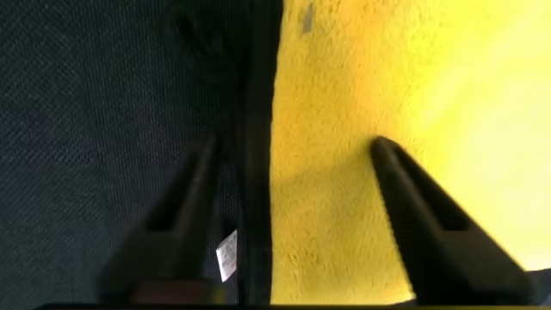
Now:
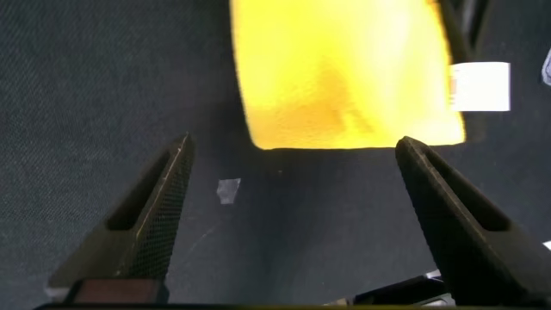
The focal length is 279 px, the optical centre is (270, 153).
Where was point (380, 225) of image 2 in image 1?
out of view
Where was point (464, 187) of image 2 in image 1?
on the gripper
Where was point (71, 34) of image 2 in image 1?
[154, 182]
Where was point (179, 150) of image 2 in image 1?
on the gripper
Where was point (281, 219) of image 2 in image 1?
out of view
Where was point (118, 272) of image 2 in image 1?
on the gripper
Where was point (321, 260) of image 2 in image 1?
out of view
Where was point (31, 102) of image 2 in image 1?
[94, 255]
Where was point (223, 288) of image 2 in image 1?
out of view
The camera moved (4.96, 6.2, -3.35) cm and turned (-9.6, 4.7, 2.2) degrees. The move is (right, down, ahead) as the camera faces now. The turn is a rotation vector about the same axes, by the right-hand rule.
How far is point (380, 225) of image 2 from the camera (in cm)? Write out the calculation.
Same point in image 1: out of view, so can't triangulate
Depth by eye: about 32.6 cm
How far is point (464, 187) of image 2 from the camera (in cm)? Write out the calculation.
Same point in image 1: it moves with the camera, so can't triangulate
Depth by eye: about 8.8 cm
